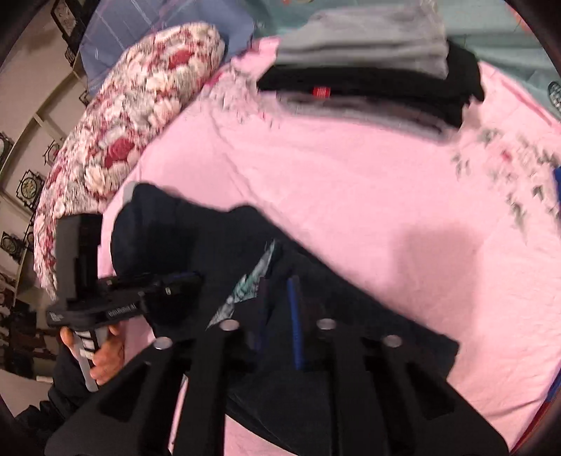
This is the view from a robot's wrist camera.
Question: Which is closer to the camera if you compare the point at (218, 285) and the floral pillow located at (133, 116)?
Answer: the point at (218, 285)

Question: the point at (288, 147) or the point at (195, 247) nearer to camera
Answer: the point at (195, 247)

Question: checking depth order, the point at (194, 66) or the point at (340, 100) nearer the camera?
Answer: the point at (340, 100)

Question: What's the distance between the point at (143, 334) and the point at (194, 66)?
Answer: 58.4 cm

